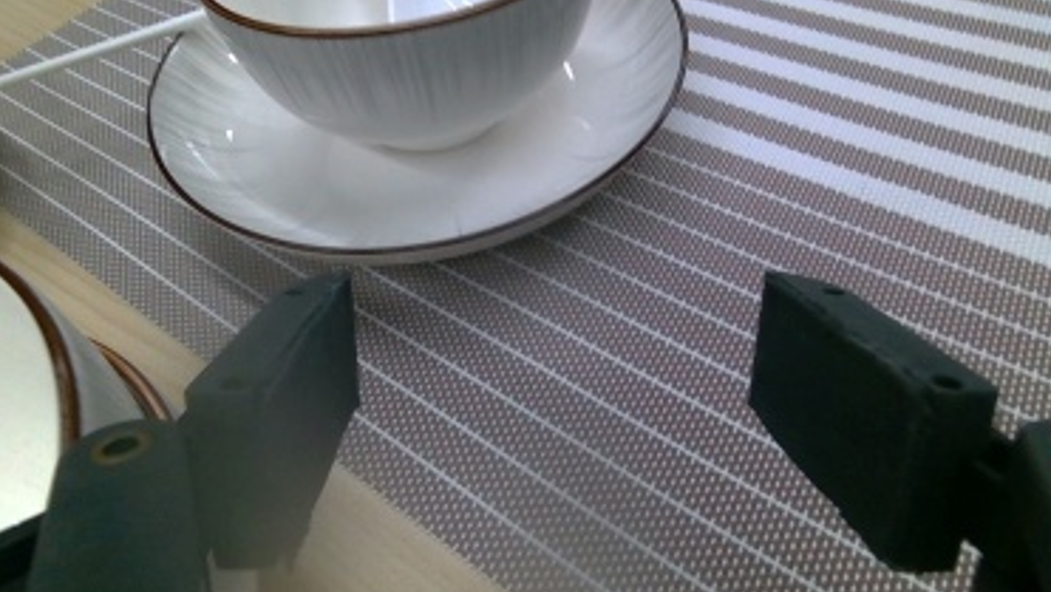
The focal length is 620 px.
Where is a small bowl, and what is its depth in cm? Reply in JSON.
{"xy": [406, 83], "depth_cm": 15.1}
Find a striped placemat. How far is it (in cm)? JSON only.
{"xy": [871, 157], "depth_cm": 20.2}
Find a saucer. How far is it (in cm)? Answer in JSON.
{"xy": [349, 202], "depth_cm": 20.1}
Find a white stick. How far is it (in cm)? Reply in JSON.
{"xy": [185, 24], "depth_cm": 22.3}
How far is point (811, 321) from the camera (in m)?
0.082
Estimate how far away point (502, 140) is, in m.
0.215
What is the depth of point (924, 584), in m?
0.122
